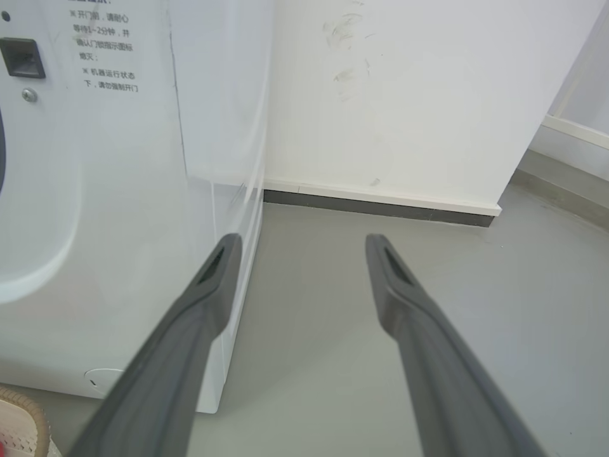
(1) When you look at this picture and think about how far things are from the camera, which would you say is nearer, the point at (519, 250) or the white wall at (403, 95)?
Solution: white wall at (403, 95)
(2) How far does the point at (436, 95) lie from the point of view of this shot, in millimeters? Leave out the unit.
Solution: 728
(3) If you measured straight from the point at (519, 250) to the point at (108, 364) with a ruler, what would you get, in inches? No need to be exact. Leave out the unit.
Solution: 39
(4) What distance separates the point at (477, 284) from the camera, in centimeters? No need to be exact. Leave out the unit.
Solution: 75
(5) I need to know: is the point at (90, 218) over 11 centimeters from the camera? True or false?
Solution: True.
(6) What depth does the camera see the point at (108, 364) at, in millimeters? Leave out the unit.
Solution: 365
